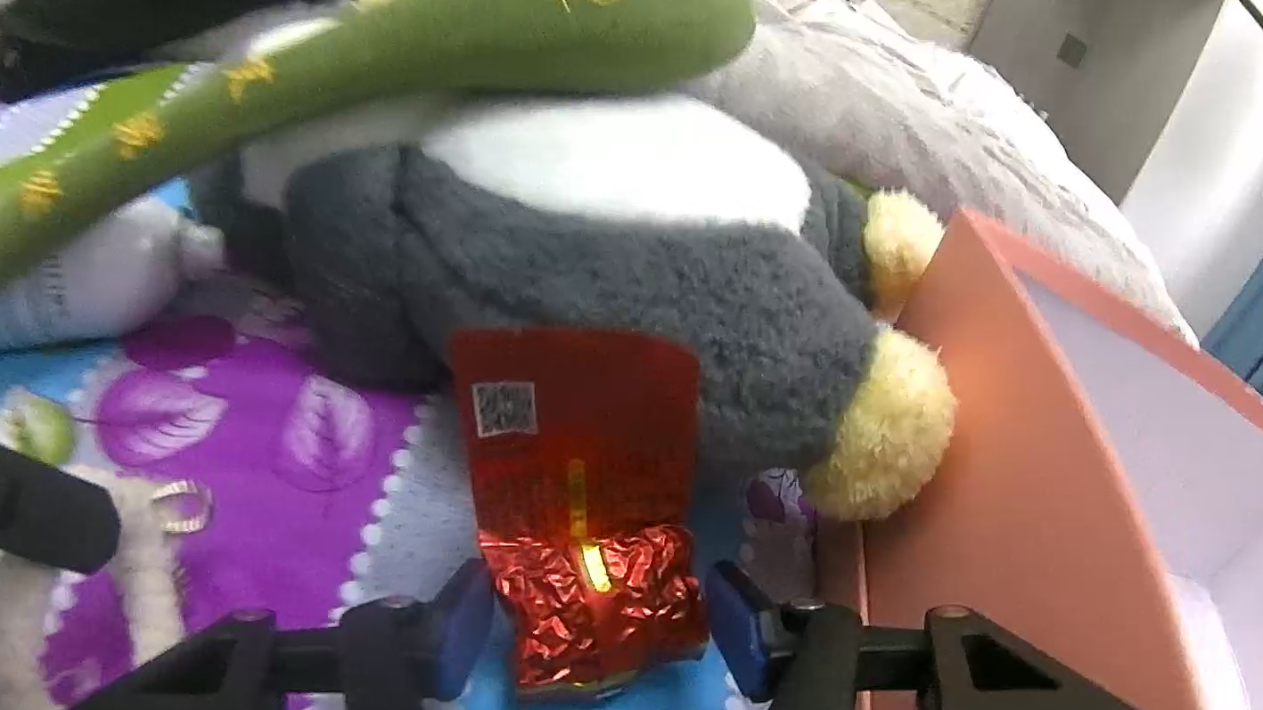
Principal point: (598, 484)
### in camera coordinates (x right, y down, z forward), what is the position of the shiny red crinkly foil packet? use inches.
(-0.1, 0.1, 5.9)

